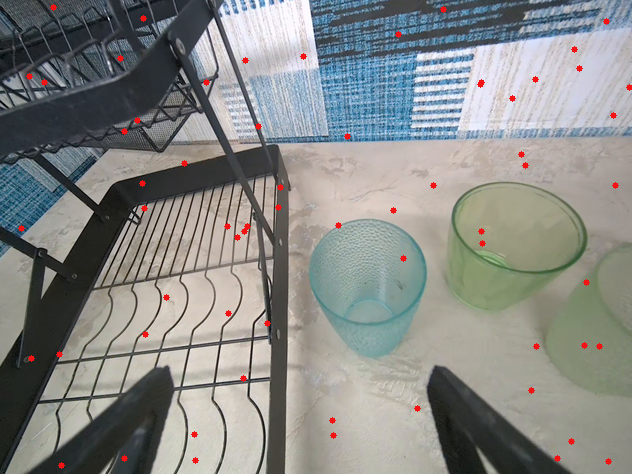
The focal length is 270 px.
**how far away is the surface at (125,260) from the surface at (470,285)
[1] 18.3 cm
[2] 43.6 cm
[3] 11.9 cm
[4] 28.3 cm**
[2]

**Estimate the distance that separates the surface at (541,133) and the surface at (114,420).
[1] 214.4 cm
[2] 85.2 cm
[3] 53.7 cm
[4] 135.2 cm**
[3]

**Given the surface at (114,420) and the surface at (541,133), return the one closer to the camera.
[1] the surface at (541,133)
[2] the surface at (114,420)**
[2]

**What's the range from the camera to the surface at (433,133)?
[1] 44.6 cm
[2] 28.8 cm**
[1]

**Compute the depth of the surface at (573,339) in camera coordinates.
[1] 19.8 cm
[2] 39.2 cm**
[1]

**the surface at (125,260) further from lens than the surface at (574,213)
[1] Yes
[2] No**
[1]

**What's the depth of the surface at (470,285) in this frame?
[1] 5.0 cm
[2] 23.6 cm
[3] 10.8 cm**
[2]

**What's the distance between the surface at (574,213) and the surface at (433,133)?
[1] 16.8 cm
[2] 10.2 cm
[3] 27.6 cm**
[3]

